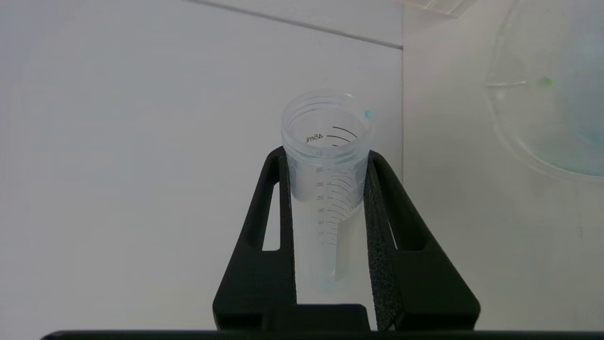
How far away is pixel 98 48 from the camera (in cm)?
30.7

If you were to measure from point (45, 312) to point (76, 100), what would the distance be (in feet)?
0.639

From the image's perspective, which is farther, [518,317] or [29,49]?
[29,49]

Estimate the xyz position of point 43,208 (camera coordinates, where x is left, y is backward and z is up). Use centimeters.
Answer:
(23.4, -27.6, -3.8)

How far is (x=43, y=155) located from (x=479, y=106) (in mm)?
409

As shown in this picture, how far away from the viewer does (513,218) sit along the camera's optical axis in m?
0.233

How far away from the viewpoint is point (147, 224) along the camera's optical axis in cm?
29.3

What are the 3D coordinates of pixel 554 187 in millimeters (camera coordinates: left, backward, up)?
(-175, -206, -13)

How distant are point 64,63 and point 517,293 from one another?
0.443 m

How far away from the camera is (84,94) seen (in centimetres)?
29.8

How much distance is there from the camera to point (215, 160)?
1.045 feet

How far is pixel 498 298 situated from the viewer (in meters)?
0.237

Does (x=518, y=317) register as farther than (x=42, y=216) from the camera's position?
No

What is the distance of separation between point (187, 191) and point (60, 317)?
0.498 feet

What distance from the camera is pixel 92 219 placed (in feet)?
0.932

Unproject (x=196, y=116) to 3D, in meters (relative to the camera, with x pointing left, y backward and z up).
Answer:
(0.109, -0.324, 0.055)

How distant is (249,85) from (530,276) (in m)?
0.307

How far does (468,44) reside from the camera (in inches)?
11.80

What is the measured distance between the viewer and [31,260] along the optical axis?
0.880 ft

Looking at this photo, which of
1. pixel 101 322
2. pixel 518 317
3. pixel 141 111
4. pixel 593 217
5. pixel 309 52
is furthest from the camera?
pixel 309 52

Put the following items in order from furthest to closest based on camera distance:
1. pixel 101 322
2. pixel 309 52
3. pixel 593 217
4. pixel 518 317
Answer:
pixel 309 52 → pixel 101 322 → pixel 518 317 → pixel 593 217

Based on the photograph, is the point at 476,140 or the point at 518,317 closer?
the point at 518,317

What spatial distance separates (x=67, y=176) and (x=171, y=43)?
17.0 centimetres
